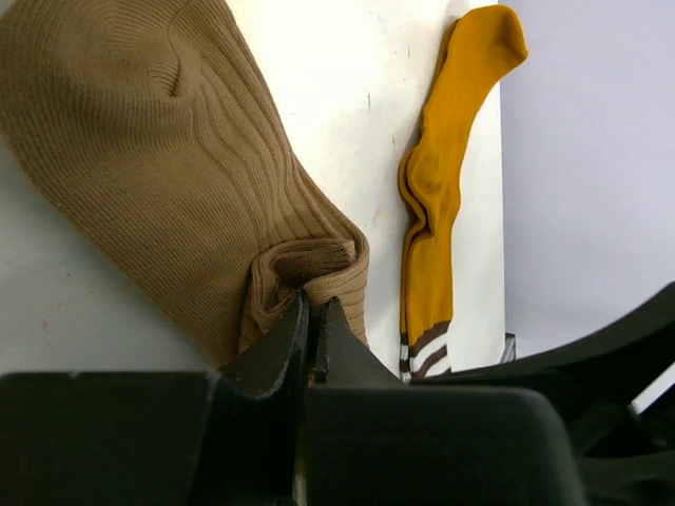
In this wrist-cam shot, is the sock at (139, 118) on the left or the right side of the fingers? Left
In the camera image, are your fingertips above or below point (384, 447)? Above
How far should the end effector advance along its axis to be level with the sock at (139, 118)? 1.7cm
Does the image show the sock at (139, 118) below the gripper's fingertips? No
